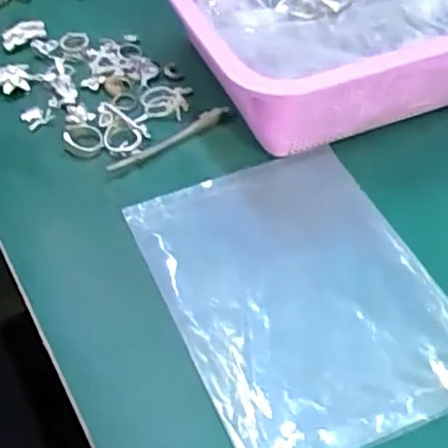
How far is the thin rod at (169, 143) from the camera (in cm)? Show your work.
Endpoints: (113, 172), (229, 108)
True span ≈ 9.3 cm
Span in the image = sqrt((229 - 113)^2 + (172 - 108)^2) = 132 px
Focal length ≈ 630 px
Depth = focal length * true span / span in the image = 630 * 9.3 / 132 = 44.4 cm
